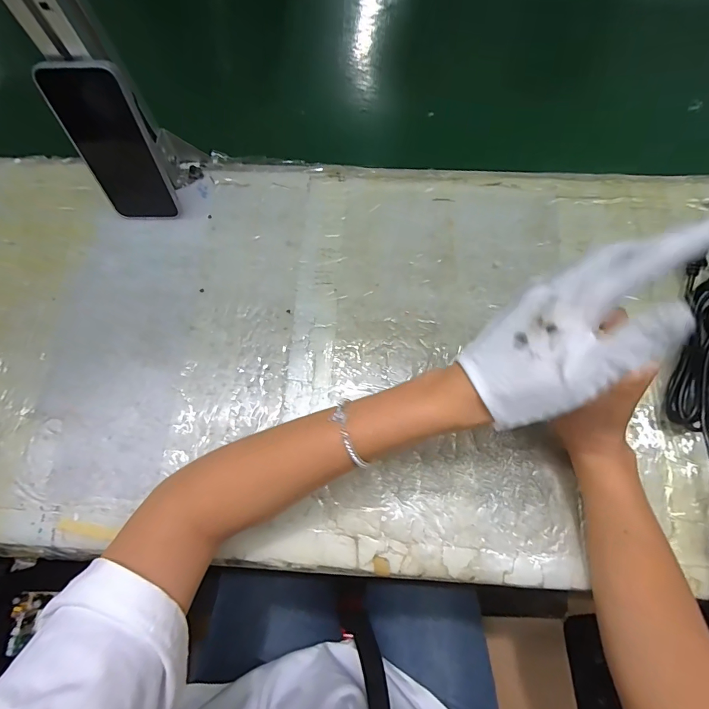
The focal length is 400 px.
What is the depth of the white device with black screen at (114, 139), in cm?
38.8
